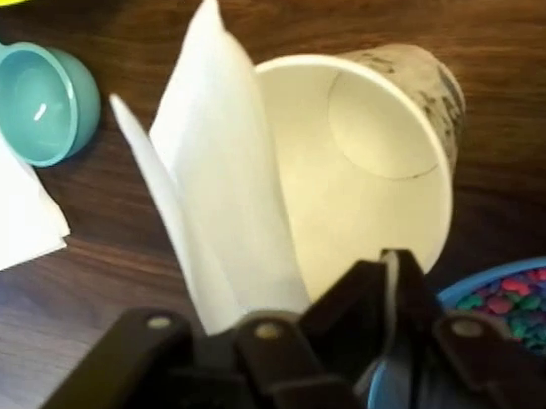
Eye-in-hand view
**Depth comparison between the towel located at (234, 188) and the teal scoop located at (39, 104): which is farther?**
The teal scoop

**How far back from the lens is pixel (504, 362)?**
Around 0.118 m

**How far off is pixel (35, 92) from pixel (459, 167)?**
Around 0.219 m

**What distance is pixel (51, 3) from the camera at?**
Around 0.386 m

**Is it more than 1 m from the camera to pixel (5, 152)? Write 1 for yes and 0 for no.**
0

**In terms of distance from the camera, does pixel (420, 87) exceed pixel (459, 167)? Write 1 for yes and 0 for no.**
0

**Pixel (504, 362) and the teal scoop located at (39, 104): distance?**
Around 0.322 m

